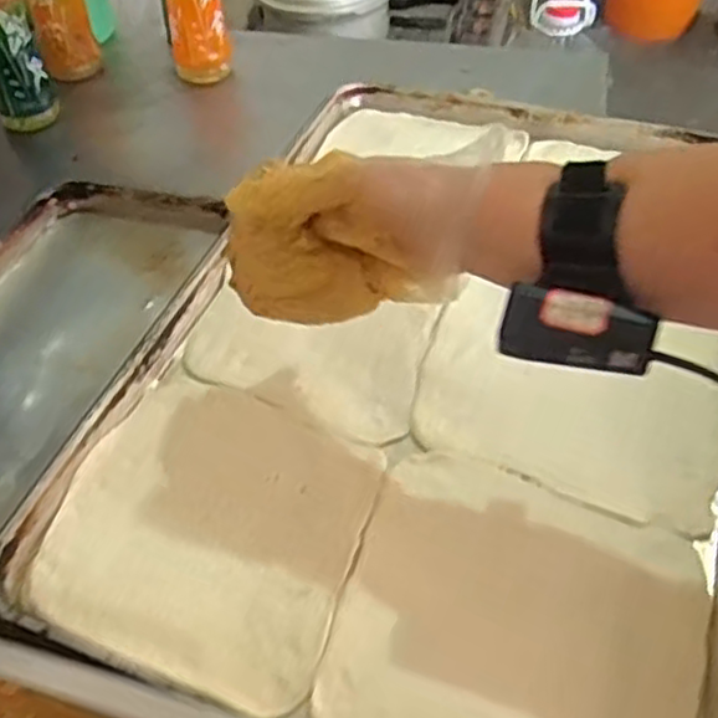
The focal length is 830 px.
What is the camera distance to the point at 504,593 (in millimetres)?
492

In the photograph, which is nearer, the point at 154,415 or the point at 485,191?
the point at 485,191

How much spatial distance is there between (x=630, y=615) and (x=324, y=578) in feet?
0.564

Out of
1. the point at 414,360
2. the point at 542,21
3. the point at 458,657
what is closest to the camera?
the point at 458,657

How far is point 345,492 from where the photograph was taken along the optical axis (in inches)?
20.99

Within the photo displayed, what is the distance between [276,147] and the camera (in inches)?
41.66

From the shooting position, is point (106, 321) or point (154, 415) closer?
point (154, 415)

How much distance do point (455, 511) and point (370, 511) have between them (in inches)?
2.07

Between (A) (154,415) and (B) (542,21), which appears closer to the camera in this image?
(A) (154,415)

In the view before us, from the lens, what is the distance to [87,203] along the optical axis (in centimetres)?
75.1

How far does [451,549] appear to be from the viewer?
511 mm

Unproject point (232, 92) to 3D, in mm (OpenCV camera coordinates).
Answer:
(-158, -332, 1013)

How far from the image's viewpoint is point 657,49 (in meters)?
2.602

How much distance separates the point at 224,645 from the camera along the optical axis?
18.20 inches

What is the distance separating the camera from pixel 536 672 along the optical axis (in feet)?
1.508

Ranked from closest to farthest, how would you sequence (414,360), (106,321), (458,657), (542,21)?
(458,657) → (414,360) → (106,321) → (542,21)

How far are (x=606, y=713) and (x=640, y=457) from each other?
0.168 meters

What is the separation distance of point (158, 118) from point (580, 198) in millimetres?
750

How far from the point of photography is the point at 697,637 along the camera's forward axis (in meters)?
0.474

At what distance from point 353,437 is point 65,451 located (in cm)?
18.9

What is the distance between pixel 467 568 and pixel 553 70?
82.8 cm

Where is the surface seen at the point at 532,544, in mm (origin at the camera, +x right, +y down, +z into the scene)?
(102, 110, 511)

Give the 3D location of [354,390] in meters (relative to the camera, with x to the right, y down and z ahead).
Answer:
(-0.004, 0.022, 0.593)
